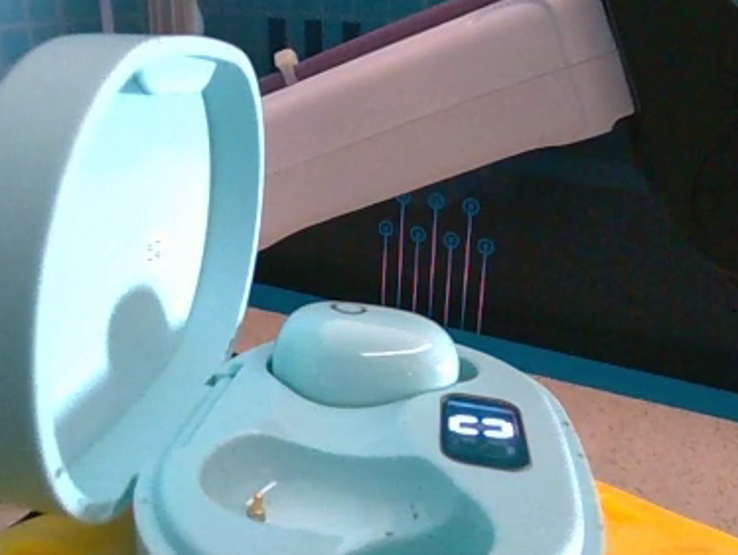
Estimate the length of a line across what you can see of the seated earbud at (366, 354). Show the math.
Real size ≈ 2.1 cm
Opposite edges: (273, 354), (456, 354)
Size in the image = 456 − 273 = 183 px
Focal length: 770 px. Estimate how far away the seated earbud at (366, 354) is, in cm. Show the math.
Distance from the camera = focal length × real size / size in the image = 770 × 2.1 / 183 = 8.8 cm
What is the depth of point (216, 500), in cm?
6.4
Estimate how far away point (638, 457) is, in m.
0.59
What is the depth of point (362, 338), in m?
0.08
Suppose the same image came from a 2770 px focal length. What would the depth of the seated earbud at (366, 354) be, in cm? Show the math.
Distance from the camera = focal length × real size / size in the image = 2770 × 2.1 / 183 = 31.8 cm
